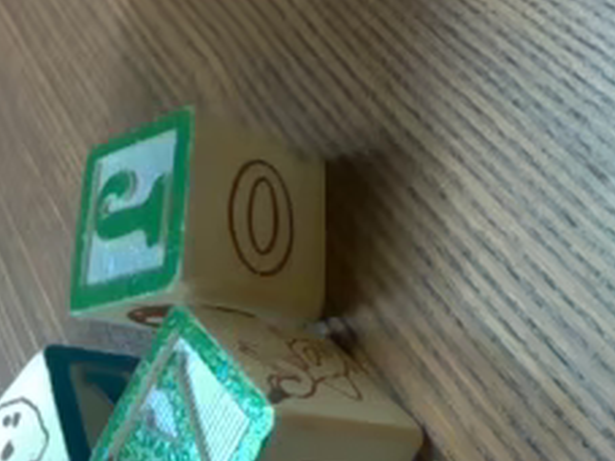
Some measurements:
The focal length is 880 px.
**How far off is the spot at pixel column 153, row 362 from whoever took this picture, in m? Just the number.**
0.131

**Depth estimate for the spot at pixel column 483, row 408, please. [m] Just the number.**
0.124

**Let me know the depth of the spot at pixel column 573, row 383. [m] Just the number.**
0.114

